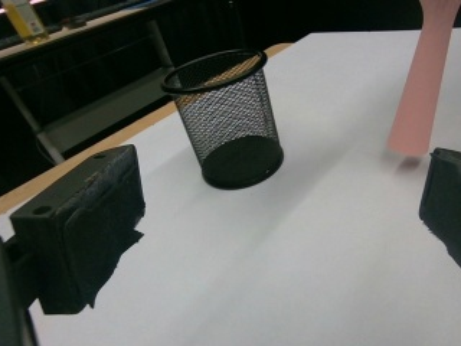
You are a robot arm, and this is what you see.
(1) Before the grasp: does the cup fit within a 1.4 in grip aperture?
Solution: No
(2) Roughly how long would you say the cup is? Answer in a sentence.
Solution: I make the cup about 5.0 in.
